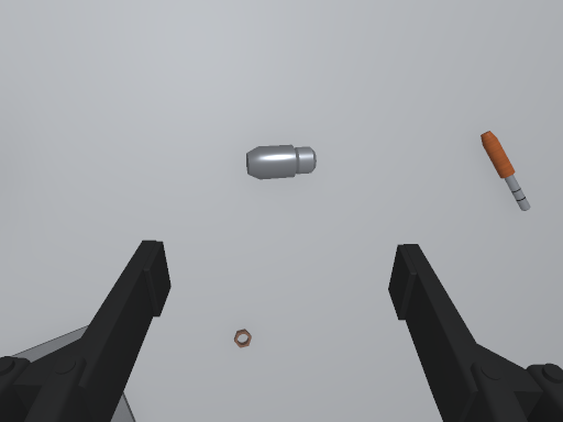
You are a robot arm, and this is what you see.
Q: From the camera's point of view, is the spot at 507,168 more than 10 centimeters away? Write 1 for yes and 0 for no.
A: 1
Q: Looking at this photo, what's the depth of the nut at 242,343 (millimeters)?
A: Roughly 238 millimeters
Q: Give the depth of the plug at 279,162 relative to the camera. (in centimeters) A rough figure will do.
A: Roughly 22 centimeters
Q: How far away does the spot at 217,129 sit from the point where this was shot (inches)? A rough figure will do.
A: Roughly 9 inches
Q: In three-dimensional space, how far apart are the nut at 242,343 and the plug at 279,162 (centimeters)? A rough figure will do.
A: Roughly 12 centimeters
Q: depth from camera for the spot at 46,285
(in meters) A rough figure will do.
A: Roughly 0.22 meters
